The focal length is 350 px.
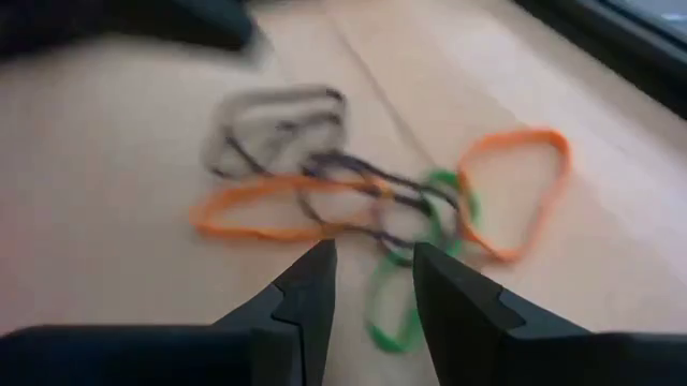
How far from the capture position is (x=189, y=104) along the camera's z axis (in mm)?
198

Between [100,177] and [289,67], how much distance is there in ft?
0.385

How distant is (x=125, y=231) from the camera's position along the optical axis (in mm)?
149

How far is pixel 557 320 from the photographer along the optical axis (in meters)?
0.063

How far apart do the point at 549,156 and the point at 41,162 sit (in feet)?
0.818

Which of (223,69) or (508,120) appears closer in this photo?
(508,120)

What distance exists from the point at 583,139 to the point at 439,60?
0.086 meters

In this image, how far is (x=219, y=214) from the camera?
0.149 metres

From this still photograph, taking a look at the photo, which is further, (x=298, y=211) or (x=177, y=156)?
(x=177, y=156)

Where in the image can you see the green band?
(403, 272)

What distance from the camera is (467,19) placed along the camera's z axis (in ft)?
0.729

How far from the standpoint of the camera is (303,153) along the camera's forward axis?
0.165 meters

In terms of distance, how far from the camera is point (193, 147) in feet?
0.577

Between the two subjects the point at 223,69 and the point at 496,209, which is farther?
the point at 223,69

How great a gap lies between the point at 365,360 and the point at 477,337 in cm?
5.2

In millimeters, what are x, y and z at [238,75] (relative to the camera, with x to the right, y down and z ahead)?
(-65, -72, 210)

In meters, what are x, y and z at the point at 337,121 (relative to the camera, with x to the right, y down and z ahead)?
(-0.005, -0.037, 0.175)

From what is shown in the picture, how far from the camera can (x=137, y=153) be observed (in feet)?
0.583
